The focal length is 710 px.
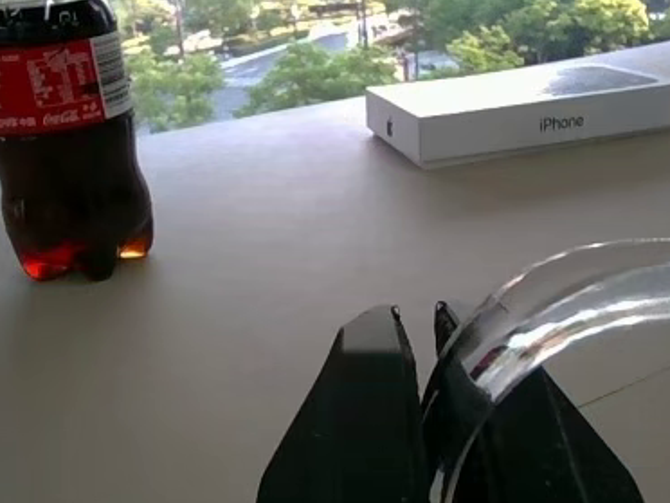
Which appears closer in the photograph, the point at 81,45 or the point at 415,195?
the point at 81,45

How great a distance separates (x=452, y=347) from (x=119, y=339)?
0.768 ft

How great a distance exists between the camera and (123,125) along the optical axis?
325 mm

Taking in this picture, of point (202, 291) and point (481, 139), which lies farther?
point (481, 139)

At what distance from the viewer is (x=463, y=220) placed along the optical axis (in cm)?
37.9

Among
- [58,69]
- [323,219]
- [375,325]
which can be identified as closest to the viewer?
[375,325]

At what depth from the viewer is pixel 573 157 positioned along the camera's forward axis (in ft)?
1.52

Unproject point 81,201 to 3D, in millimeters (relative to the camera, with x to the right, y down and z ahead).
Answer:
(-112, -22, 320)

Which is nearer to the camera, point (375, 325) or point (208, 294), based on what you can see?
point (375, 325)

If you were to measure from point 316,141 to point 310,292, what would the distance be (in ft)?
0.78

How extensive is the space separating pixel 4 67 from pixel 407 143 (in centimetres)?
25.4

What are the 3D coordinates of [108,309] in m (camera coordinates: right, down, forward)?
(-0.100, 0.026, 0.318)

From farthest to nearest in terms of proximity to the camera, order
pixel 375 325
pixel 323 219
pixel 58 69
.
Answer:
1. pixel 323 219
2. pixel 58 69
3. pixel 375 325

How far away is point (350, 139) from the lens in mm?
534

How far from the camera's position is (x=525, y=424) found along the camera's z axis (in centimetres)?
6.9

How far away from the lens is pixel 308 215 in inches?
15.70

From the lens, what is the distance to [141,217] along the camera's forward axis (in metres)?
0.35

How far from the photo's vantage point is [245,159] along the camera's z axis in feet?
1.66

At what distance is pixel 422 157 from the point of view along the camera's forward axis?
45.2 centimetres

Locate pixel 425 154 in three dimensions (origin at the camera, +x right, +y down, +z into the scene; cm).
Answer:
(5.8, -6.1, 45.2)

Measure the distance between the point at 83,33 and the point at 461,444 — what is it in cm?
28.1

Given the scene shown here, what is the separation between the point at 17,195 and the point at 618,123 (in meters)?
0.38

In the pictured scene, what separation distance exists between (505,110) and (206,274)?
0.23 meters
